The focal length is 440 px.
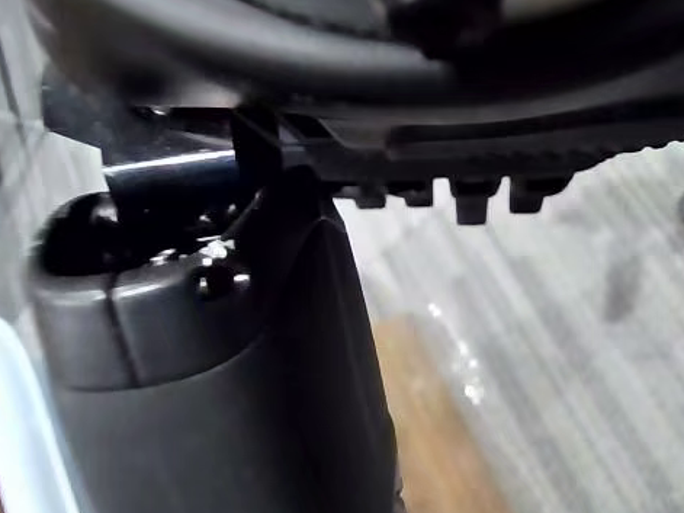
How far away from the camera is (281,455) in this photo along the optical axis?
0.06m

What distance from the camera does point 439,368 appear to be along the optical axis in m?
0.72

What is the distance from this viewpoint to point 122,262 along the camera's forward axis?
66mm

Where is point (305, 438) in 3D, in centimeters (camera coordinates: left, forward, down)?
(0.5, 6.4, 2.5)

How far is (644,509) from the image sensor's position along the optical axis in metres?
0.58

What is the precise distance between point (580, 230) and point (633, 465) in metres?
0.34

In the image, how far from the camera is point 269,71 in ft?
0.18

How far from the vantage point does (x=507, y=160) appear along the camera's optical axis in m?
0.07

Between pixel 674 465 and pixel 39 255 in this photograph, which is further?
pixel 674 465

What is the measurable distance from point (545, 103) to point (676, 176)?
0.60 m

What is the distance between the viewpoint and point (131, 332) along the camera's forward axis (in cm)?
5.3

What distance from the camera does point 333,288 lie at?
72mm

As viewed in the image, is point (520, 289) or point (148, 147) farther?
point (520, 289)

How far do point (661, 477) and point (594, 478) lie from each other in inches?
3.45

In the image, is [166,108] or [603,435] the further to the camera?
[603,435]

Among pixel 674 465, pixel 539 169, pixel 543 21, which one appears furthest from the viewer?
pixel 674 465

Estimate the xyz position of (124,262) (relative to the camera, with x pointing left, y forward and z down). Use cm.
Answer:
(3.0, 6.6, 0.1)

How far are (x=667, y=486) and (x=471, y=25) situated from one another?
0.75 metres

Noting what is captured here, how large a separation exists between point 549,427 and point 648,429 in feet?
0.43

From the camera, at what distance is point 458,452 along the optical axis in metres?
0.70

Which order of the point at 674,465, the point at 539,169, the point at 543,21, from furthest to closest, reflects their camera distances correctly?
the point at 674,465 > the point at 539,169 > the point at 543,21

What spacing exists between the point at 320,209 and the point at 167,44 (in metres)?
0.03

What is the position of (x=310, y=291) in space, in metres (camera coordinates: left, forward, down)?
(0.004, 0.066, 0.005)
